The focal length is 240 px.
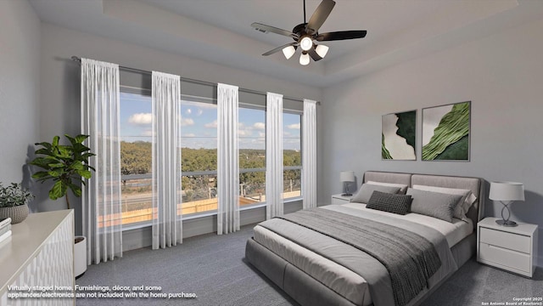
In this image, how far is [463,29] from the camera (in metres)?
2.96

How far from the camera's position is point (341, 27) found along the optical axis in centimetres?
346

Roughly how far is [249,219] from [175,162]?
5.79 ft

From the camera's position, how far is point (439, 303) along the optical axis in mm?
2123

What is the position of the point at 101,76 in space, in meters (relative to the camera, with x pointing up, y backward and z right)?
(0.96, -2.98, -2.14)

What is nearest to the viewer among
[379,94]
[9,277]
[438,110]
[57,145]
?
[9,277]

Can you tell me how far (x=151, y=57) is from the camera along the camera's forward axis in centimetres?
348

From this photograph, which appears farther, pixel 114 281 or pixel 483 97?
pixel 483 97

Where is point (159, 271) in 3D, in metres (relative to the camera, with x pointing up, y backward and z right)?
(-1.36, -2.74, -1.28)

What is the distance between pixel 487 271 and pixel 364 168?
7.58 ft

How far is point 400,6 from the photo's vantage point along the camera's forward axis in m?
2.94

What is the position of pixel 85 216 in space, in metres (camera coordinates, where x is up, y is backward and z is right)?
(-0.78, -2.92, -2.29)

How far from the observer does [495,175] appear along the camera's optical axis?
313cm

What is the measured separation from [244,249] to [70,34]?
3.55m

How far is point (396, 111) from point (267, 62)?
2384mm

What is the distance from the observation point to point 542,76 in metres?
2.77

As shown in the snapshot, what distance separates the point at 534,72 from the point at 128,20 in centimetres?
484

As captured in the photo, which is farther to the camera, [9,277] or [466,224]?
[466,224]

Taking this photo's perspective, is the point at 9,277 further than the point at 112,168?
No

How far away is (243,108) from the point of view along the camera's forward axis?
4.43 metres

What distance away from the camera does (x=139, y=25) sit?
9.45 ft

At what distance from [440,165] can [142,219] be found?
451cm

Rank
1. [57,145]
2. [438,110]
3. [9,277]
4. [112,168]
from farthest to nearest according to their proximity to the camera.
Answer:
[438,110]
[112,168]
[57,145]
[9,277]
